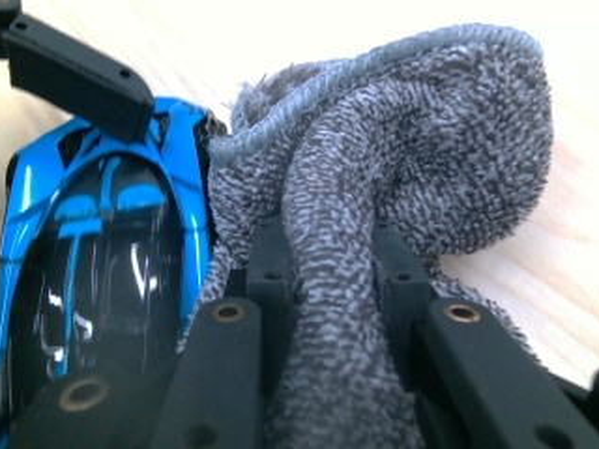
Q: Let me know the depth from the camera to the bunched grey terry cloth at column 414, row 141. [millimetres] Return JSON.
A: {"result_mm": 87}
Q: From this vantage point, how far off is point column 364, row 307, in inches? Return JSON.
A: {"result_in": 2.6}
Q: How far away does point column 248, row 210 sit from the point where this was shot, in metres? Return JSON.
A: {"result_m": 0.093}
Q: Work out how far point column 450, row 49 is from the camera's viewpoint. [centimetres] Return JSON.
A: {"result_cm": 8.4}
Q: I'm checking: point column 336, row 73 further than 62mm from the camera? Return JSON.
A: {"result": true}
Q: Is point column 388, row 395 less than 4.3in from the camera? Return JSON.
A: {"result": true}
